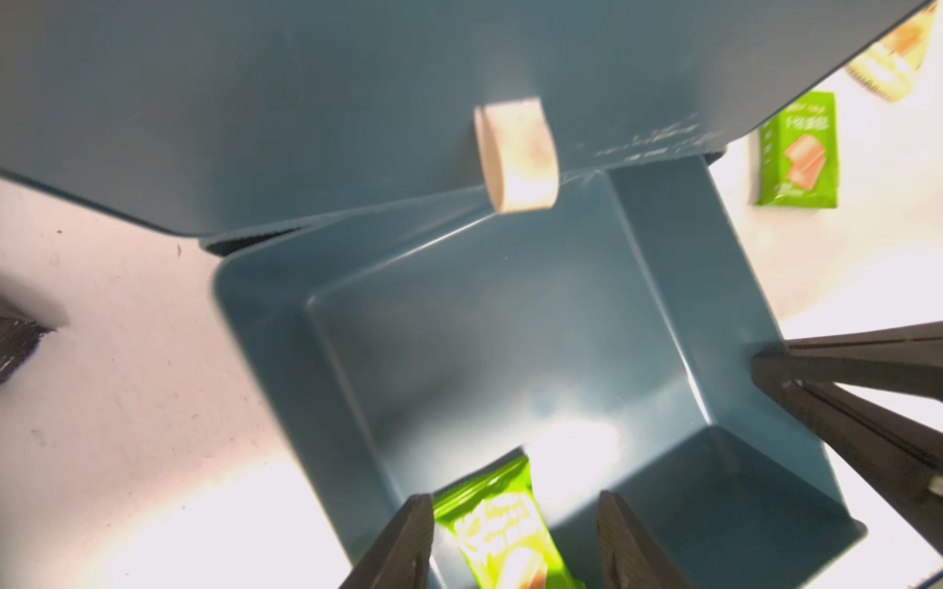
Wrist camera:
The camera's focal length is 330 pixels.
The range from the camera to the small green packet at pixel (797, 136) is 8.3 inches.
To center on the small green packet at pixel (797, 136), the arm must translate right.
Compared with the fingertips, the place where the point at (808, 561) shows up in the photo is lower.
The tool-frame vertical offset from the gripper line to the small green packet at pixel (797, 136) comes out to 3.2 inches up.
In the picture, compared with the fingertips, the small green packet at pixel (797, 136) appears higher.
